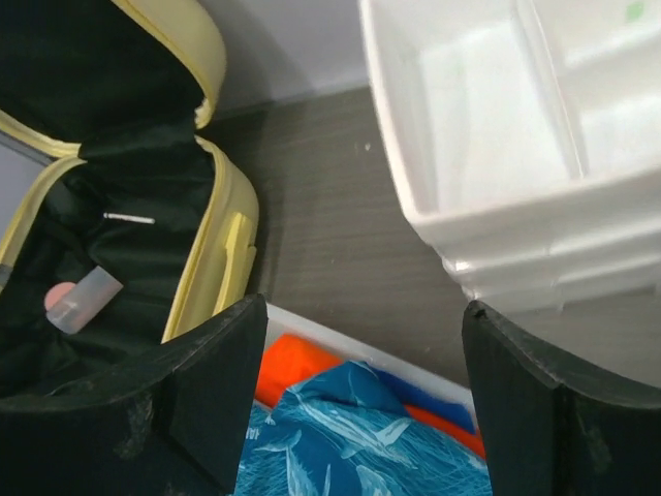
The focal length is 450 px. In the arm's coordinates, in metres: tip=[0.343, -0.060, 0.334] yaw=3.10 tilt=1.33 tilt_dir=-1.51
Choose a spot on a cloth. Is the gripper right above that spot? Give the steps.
Cloth: pixel (339, 443)
Where the gripper would land: (498, 407)
Error right in the picture ≈ -0.098 m
Error up in the picture ≈ -0.035 m
Picture right, in the arm's axes = (cos(yaw), sin(yaw)) = (cos(3.10), sin(3.10)) = (-0.999, 0.042)
Picture up, in the arm's axes = (-sin(yaw), cos(yaw)) = (-0.042, -0.999)
Move = error right × picture right + error up × picture up = -0.098 × (-0.999, 0.042) + (-0.035) × (-0.042, -0.999) = (0.099, 0.031) m
New position = tip + move = (0.343, -0.060) + (0.099, 0.031) = (0.442, -0.029) m
Distance to move = √(0.099² + 0.031²) = 0.104 m
Lined up (within 0.02 m)? 0.104 ≥ 0.02, so no
